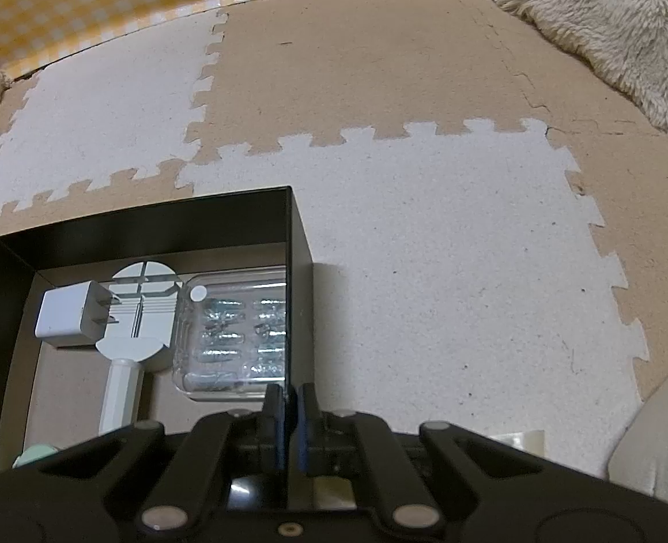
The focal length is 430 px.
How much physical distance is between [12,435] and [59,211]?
0.198 meters

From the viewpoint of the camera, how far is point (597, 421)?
0.636ft

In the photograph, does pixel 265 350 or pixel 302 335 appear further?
pixel 265 350

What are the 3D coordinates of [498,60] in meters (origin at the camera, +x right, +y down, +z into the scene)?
(0.160, -0.200, 0.351)

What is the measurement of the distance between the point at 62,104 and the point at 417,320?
18.37 inches

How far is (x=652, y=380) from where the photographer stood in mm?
199

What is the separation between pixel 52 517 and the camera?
0.140 feet

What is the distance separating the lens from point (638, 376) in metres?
0.202

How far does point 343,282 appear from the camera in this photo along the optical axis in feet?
0.828

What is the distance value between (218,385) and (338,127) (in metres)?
0.210

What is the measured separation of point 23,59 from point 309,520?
0.727 metres

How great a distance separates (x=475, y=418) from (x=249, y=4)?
1.684 feet

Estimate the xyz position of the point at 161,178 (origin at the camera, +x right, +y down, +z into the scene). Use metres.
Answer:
(-0.136, -0.075, 0.316)

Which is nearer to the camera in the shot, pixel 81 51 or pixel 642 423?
pixel 642 423

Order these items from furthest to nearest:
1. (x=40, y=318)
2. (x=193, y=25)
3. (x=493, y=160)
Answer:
(x=193, y=25), (x=493, y=160), (x=40, y=318)

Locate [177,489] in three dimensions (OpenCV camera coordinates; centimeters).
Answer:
(-2.4, 3.4, 5.7)

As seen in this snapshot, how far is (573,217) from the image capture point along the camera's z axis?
25.9 centimetres

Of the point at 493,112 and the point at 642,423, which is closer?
the point at 642,423

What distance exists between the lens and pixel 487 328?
229mm

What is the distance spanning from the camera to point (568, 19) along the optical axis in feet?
1.041

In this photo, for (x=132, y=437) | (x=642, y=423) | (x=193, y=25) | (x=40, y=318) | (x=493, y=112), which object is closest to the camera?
(x=132, y=437)

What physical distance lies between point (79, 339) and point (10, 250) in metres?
0.082

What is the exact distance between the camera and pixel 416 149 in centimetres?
29.9
